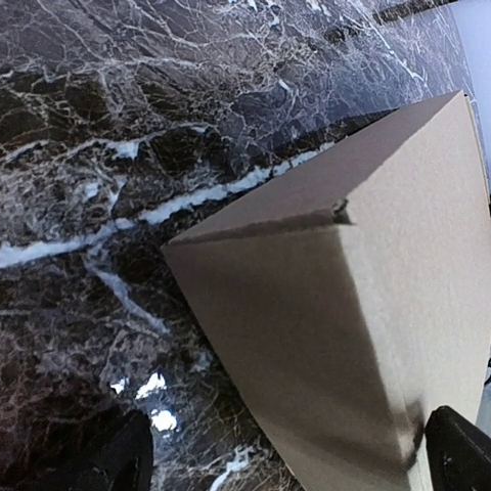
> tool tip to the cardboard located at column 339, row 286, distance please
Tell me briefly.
The fingertips are 5.2 cm from the cardboard located at column 339, row 286.
